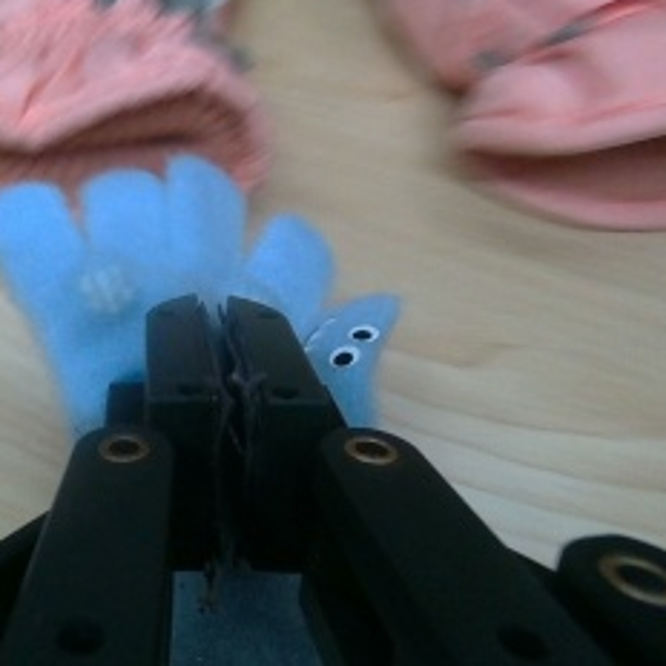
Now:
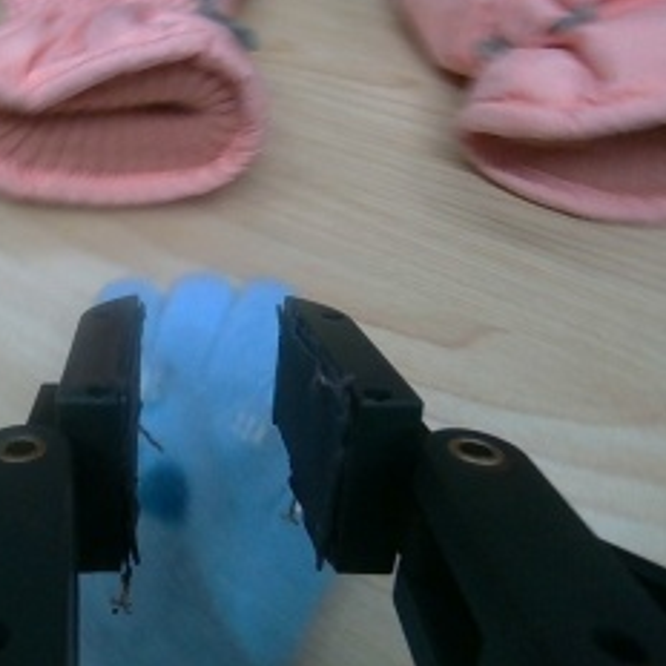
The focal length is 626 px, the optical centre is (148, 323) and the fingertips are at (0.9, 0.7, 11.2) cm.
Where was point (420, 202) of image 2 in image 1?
[422, 218]
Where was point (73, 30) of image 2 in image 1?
[68, 63]
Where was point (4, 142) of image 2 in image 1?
[3, 180]
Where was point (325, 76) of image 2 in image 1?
[318, 91]
